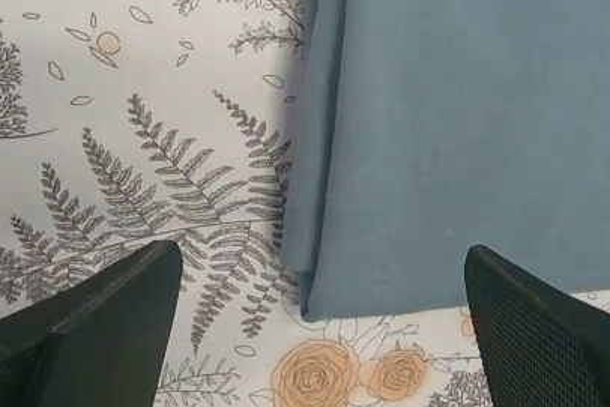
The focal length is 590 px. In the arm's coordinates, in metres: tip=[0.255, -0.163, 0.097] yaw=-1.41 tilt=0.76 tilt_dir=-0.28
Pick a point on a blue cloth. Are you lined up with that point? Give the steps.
Blue cloth: pixel (561, 75)
Going straight down, the gripper lands at: (240, 192)
Offset right in the image ≈ 0.121 m
Offset up in the image ≈ 0.043 m
Image right, in the arm's axes = (cos(yaw), sin(yaw)) = (cos(-1.41), sin(-1.41)) = (0.160, -0.987)
Image up, in the arm's axes = (-sin(yaw), cos(yaw)) = (0.987, 0.160)
Move = offset right × image right + offset up × image up = 0.121 × (0.160, -0.987) + 0.043 × (0.987, 0.160) = (0.062, -0.113) m
Target = tip + move = (0.255, -0.163) + (0.062, -0.113) = (0.317, -0.276) m
Distance to move = √(0.062² + (-0.113)²) = 0.129 m
Lined up (within 0.02 m)? 0.129 ≥ 0.02, so no
